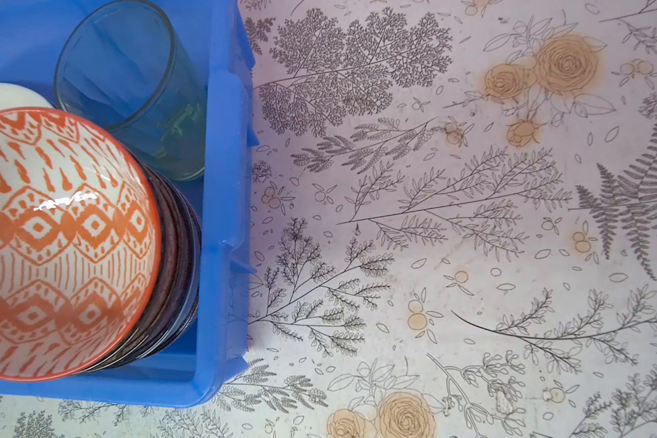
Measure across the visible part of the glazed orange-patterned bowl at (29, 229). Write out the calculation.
Real size ≈ 11.7 cm
Edges: (30, 108), (30, 381)
Size in pixels = 381 - 108 = 273 px
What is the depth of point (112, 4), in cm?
21.7
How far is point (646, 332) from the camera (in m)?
0.218
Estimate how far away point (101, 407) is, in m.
0.287
